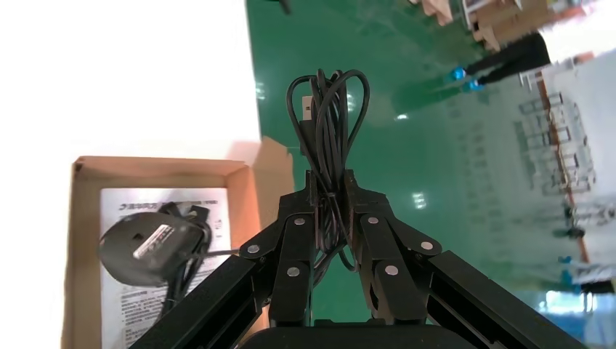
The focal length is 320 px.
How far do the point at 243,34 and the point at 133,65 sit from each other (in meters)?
0.193

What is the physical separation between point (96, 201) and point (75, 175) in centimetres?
3.2

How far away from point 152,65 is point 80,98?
0.096m

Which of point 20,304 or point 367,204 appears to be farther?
point 20,304

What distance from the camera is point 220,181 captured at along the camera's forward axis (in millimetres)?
440

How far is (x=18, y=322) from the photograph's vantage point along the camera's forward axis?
0.925 ft

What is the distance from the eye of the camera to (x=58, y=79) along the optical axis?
327mm

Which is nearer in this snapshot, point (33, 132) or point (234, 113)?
point (33, 132)

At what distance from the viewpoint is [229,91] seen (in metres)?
0.476

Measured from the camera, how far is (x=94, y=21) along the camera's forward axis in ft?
1.175

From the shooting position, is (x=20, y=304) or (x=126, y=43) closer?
(x=20, y=304)

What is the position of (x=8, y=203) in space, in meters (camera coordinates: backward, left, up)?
(-0.288, 0.277, -0.024)

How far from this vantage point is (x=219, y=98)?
1.512 feet

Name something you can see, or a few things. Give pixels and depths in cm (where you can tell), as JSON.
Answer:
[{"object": "cable", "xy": [328, 109]}, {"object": "box", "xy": [75, 218], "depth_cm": 31.2}]

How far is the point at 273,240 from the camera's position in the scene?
107mm

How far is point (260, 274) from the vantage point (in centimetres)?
9.8

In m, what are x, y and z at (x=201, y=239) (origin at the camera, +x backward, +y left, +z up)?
(-0.380, 0.130, -0.074)

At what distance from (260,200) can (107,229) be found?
0.570 feet
